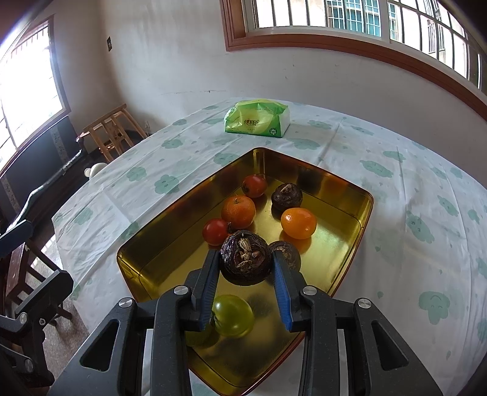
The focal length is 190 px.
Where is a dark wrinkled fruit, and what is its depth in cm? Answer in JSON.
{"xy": [246, 263], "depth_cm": 10.8}
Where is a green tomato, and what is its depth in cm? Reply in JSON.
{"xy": [232, 312], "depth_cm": 13.1}
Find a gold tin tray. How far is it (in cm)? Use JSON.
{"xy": [156, 260], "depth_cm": 20.3}
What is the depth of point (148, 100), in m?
1.474
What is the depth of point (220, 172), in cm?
22.9
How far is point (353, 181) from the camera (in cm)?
26.6
